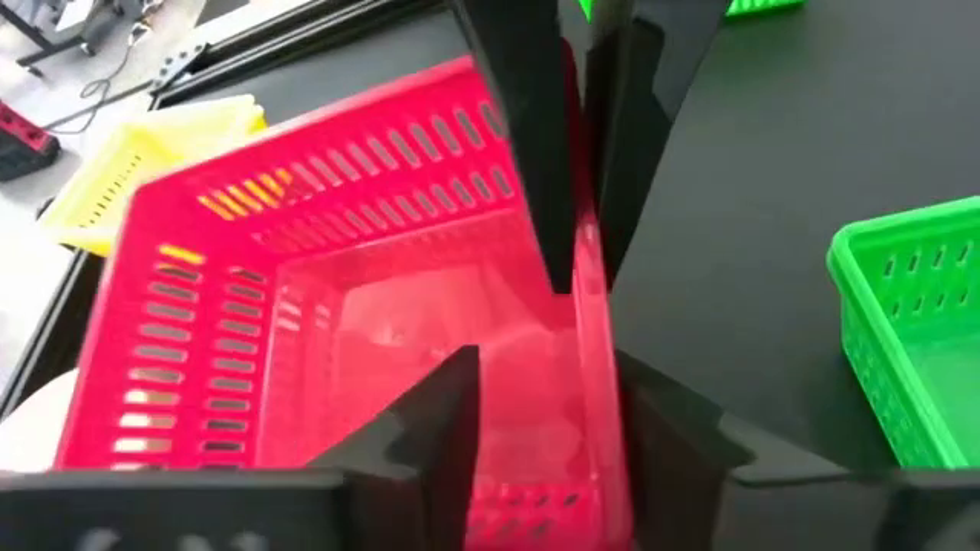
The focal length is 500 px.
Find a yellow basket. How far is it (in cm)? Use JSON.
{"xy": [181, 135], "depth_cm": 38.2}
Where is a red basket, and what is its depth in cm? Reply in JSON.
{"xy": [328, 254], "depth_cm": 19.7}
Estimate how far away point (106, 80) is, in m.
2.688
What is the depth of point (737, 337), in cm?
22.3
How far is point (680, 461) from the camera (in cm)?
6.7
